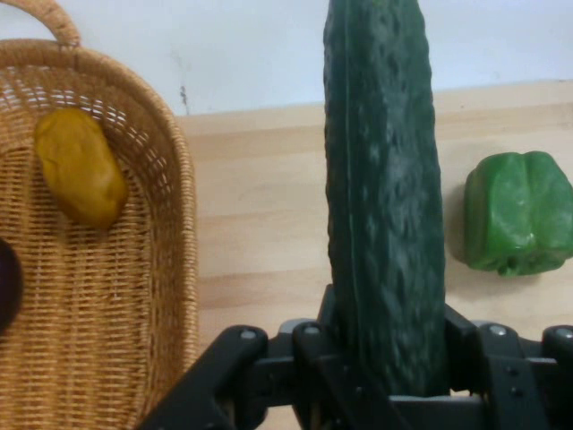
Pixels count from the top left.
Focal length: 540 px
1. Camera-to-point at (x=189, y=315) range? Use centimetres.
31.9 cm
2. How long would a straight line from the point at (x=103, y=133) to the point at (x=499, y=308) be? Use centimetres.
31.0 cm
3. Does the camera see the point at (x=499, y=308) at a greater distance than the point at (x=200, y=51)? Reply YES or NO.
NO
4. Please give distance of the point at (x=200, y=51) from the point at (x=136, y=249). Use centimetres.
18.7 cm
5. How much extra depth does the point at (x=312, y=60) have over the point at (x=103, y=133)? Use centimetres.
8.1 cm
6. From the camera, how far is the point at (x=43, y=417)? Use centimetres.
36.9 cm
7. Tell me if the point at (x=136, y=249) is beyond 80 cm from the camera. Reply YES or NO.
NO
8. Give me the direct distance from the point at (x=189, y=315) to the point at (x=43, y=417). Use centimetres.
14.1 cm
